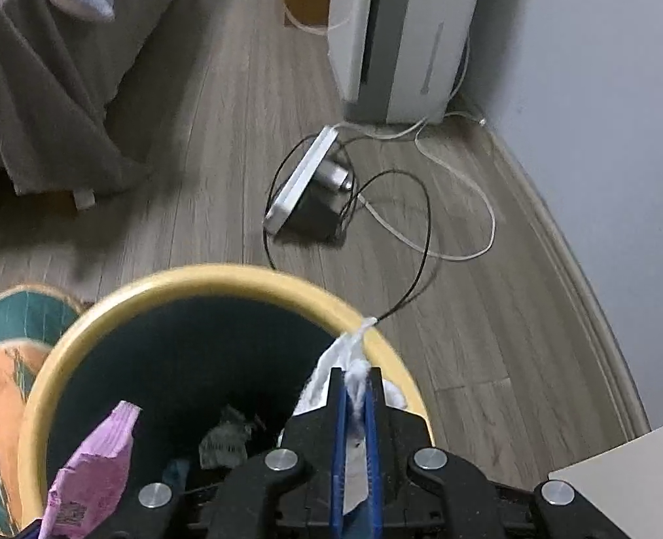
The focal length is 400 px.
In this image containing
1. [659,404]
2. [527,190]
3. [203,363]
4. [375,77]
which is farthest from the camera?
[375,77]

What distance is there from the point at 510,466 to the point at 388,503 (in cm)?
47.8

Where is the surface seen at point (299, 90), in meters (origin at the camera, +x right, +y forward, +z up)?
(-0.083, 0.926, 0.443)

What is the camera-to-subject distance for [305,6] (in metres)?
1.150

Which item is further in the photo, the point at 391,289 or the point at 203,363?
the point at 391,289

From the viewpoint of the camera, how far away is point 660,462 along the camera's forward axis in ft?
0.778

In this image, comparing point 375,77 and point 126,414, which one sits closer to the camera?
point 126,414

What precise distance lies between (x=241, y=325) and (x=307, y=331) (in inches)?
2.09

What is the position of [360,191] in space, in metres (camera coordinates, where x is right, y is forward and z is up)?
(0.051, 0.712, 0.140)

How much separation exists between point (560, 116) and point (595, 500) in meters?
0.557

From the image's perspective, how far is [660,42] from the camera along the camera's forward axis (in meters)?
0.306

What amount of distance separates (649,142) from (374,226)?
44.8 cm

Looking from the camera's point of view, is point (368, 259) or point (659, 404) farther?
point (368, 259)

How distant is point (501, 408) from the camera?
1.597 ft

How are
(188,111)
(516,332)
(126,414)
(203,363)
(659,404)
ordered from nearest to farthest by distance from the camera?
1. (126,414)
2. (203,363)
3. (659,404)
4. (516,332)
5. (188,111)

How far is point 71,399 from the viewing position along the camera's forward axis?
224 mm

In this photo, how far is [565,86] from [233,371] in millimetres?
618

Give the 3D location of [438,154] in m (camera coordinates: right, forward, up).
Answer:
(0.220, 0.796, 0.242)

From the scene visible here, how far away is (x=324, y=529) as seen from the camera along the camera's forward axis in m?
0.062

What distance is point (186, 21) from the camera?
1251mm

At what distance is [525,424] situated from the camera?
472mm

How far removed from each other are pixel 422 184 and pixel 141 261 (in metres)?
0.518

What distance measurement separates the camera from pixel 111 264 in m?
0.586
